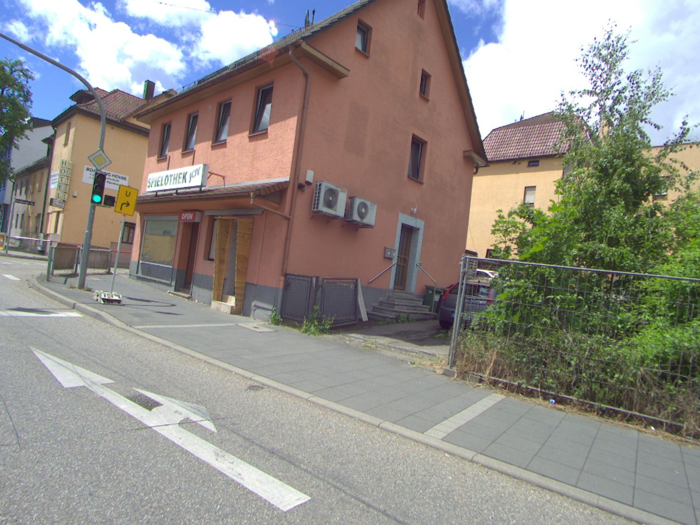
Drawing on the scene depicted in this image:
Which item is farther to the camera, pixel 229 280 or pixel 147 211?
pixel 147 211

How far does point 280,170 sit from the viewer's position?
11.0m

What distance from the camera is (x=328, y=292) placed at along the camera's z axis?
11773mm

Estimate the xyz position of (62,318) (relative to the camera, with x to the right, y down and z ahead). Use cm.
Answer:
(-540, 102, 812)

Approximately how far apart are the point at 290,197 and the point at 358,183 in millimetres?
2498

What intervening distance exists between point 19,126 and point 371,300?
30.0 m

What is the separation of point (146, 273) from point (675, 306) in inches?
630

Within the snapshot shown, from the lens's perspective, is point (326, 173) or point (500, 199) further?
point (500, 199)

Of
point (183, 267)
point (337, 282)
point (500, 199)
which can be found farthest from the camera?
point (500, 199)

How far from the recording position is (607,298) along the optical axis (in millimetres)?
8204

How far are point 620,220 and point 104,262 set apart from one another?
60.5 feet

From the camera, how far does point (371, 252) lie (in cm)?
1296

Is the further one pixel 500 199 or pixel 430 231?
pixel 500 199

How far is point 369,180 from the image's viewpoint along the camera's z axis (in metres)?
12.7

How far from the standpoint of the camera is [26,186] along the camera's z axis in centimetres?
3481

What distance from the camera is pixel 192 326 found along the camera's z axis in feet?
28.7

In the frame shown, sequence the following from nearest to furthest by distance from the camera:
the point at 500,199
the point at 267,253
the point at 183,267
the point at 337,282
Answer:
the point at 267,253 < the point at 337,282 < the point at 183,267 < the point at 500,199

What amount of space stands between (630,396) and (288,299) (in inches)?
290

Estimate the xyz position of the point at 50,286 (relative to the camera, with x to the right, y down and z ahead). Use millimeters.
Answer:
(-8188, 625, 11833)

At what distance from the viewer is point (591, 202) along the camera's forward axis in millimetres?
8420

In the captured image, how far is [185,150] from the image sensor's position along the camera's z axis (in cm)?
1535

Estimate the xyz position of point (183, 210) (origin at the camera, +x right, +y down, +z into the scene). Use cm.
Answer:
(-547, -165, 1430)

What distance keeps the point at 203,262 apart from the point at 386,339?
21.3ft
